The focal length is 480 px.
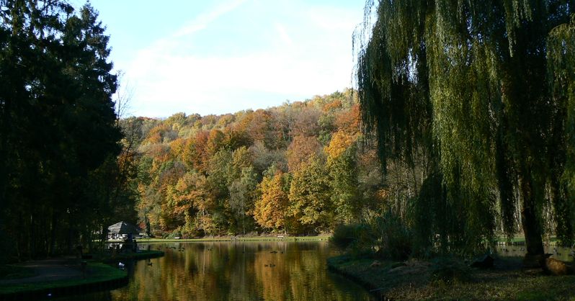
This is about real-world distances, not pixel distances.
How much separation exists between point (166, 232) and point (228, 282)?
169 ft

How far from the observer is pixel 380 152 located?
12.8 m

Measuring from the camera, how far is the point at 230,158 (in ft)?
234

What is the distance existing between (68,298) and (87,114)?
11377 millimetres

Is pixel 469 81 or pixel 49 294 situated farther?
pixel 49 294

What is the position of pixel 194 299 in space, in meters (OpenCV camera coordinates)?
(-2.66, 4.26, 13.59)

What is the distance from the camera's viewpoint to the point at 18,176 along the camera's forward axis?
1947cm

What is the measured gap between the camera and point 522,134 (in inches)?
396

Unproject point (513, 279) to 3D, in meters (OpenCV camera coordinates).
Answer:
(5.30, 3.03, 11.20)

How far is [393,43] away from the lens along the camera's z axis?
1171 cm

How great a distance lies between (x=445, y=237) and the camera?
11141mm

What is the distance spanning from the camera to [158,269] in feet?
77.0

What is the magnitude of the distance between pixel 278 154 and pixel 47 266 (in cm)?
5207

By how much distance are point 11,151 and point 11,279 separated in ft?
16.3

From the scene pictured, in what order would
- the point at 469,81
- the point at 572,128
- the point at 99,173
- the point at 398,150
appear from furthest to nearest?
1. the point at 99,173
2. the point at 398,150
3. the point at 469,81
4. the point at 572,128

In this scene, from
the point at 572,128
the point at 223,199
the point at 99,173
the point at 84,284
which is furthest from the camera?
the point at 223,199

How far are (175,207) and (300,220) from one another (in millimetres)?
17955

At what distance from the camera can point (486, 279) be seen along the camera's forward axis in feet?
38.9

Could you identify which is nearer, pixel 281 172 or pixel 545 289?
pixel 545 289

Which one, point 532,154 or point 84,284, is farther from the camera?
point 84,284

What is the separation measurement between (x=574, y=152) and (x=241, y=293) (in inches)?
399

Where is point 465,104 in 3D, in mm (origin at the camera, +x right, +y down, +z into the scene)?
(3711, -952, 9930)

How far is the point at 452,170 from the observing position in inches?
395
